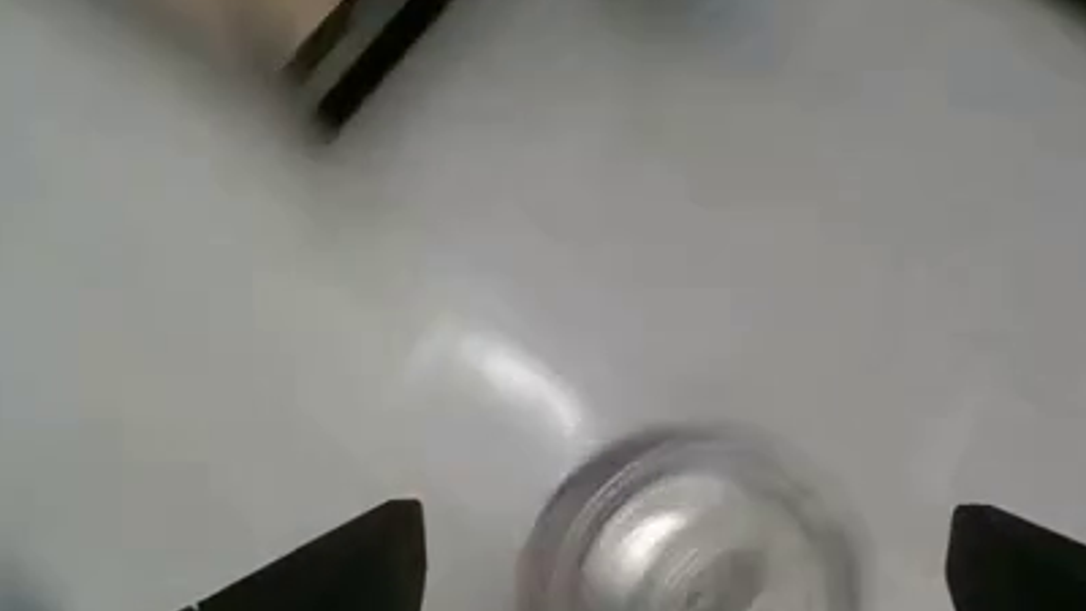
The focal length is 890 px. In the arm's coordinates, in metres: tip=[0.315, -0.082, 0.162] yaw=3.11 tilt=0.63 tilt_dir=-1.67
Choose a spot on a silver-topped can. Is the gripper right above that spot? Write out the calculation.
Silver-topped can: pixel (688, 590)
Going straight down, the gripper lands at: (618, 591)
Gap right in the picture ~ 0.020 m
Gap up in the picture ~ 0.000 m
Picture right, in the arm's axes = (cos(yaw), sin(yaw)) = (cos(3.11), sin(3.11)) = (-1.000, 0.032)
Picture up, in the arm's axes = (-sin(yaw), cos(yaw)) = (-0.032, -1.000)
Move = gap right * picture right + gap up * picture up = 0.020 * (-1.000, 0.032) + 0.000 * (-0.032, -1.000) = (-0.020, 0.001) m
Goal = tip + move = (0.315, -0.082) + (-0.020, 0.001) = (0.295, -0.081) m
Distance to move = sqrt((-0.020)**2 + 0.001**2) = 0.02002 m
Lined up (within 0.02 m)? 0.02002 >= 0.02, so no
